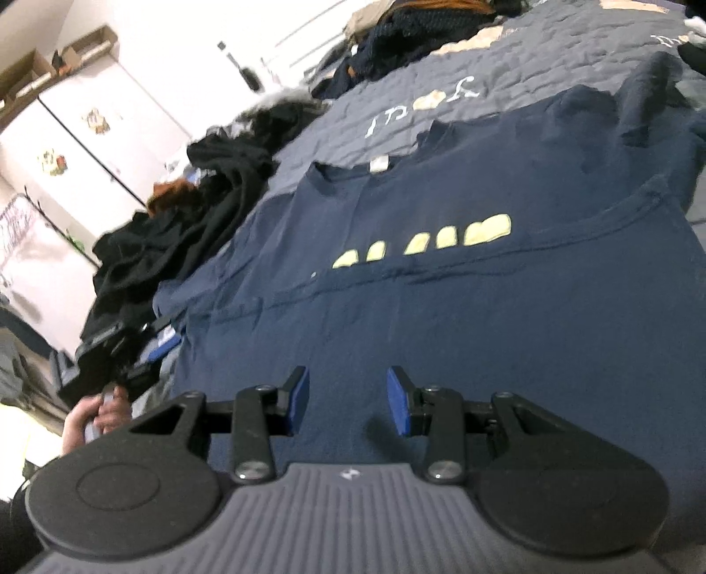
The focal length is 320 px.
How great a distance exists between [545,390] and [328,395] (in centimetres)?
14.0

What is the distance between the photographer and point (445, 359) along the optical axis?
18.6cm

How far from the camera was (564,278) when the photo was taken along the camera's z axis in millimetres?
167

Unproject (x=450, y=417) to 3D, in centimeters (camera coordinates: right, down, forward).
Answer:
(2.7, 3.2, 7.9)

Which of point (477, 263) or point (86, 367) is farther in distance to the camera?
point (86, 367)

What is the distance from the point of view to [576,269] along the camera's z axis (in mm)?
165

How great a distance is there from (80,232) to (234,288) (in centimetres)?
203.5

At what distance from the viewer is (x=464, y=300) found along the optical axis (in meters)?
0.202

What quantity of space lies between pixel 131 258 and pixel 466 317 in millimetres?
627

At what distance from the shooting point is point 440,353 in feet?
0.625

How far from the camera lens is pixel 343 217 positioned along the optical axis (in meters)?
0.350

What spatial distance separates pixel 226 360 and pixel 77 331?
2.320 meters

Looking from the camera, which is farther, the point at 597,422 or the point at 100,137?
the point at 100,137

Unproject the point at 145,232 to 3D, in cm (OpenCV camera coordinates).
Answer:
(-45.6, -14.1, 62.4)

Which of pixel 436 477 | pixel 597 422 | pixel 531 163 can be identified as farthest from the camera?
pixel 531 163

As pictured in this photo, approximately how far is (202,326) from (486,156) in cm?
38.3

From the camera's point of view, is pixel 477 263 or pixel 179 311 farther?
pixel 179 311

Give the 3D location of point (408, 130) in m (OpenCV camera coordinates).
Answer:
(0.086, -0.235, 0.423)

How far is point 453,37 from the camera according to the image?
635mm

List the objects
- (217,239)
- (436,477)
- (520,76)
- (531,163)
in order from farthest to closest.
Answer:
(217,239) → (520,76) → (531,163) → (436,477)

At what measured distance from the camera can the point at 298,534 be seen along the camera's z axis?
0.133 ft

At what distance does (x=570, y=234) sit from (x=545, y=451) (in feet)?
0.591

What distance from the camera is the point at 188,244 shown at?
54.7 cm
